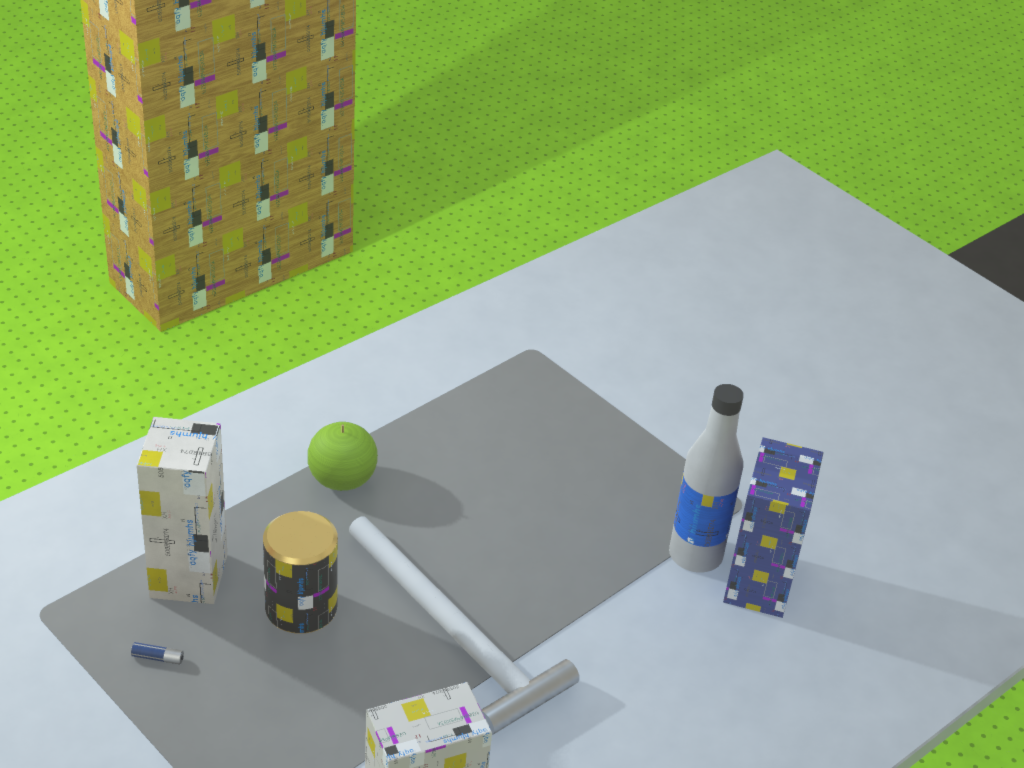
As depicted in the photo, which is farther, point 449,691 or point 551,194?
point 551,194

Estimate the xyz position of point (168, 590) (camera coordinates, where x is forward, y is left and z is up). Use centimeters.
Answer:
(174.2, 35.3, -21.2)

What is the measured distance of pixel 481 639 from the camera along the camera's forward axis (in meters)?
1.709

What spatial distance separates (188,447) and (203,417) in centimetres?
32.1

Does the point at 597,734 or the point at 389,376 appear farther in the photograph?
the point at 389,376

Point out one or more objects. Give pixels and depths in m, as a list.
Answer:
- hammer (469, 635): 1.713 m
- bottle (709, 487): 1.754 m

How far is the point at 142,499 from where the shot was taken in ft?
5.443

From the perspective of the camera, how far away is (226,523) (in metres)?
1.841

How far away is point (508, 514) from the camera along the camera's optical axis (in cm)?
188.3

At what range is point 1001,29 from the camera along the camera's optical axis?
4.504 m

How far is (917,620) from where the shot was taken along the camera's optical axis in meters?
1.808

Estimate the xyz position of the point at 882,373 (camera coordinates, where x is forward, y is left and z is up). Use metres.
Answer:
(2.123, -0.464, 0.013)

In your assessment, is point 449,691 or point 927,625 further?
point 927,625

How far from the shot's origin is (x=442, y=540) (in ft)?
6.054

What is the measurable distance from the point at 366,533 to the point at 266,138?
5.095ft

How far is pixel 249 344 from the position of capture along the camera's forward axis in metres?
3.289

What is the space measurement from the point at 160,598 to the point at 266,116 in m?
1.595

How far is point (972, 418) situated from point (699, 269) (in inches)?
16.37
